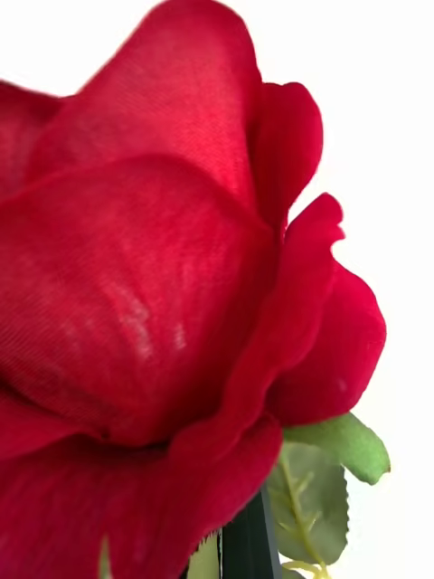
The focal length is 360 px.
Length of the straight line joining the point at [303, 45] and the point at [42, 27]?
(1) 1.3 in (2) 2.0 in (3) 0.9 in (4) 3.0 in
4

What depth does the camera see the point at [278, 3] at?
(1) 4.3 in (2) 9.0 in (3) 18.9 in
1

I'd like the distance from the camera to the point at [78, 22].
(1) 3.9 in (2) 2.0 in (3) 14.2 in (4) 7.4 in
1

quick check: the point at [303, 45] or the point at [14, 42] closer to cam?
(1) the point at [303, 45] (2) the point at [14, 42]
2

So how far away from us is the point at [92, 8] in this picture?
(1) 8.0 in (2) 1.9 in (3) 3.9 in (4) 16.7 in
3

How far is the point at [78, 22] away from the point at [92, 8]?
0.2 in

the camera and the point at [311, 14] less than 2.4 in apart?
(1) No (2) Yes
1

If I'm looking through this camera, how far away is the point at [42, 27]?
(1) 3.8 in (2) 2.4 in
1

